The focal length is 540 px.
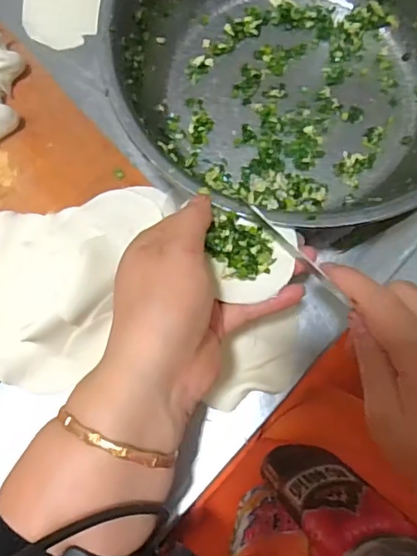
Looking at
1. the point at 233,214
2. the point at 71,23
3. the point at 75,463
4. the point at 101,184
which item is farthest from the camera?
the point at 71,23

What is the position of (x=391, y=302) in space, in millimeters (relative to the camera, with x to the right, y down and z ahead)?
(96, 13, 285)

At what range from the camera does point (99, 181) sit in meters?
0.43

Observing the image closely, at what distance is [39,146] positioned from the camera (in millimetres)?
441

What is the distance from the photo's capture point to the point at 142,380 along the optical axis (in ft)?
0.85

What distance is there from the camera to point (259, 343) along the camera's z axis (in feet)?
1.33

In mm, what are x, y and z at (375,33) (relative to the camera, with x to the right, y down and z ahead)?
(143, -210, 468)

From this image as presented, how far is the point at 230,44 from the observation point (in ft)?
1.50

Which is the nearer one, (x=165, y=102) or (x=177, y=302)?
(x=177, y=302)

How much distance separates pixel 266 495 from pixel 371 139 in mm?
292

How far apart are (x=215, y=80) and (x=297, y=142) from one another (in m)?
0.09

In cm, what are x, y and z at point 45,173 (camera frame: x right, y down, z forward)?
(-13.1, -8.3, 43.3)

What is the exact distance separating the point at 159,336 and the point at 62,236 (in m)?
0.17

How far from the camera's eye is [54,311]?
37.3cm

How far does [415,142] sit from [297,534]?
0.31 m

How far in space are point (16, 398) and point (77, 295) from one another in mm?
99

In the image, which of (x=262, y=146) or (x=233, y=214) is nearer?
(x=233, y=214)

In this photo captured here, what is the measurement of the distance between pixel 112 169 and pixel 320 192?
6.54 inches

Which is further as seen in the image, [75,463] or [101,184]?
[101,184]

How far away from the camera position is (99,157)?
17.18 inches

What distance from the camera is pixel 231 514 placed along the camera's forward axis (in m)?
0.40

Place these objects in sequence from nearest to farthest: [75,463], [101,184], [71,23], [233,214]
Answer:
[75,463] → [233,214] → [101,184] → [71,23]

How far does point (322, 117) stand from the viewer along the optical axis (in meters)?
0.45
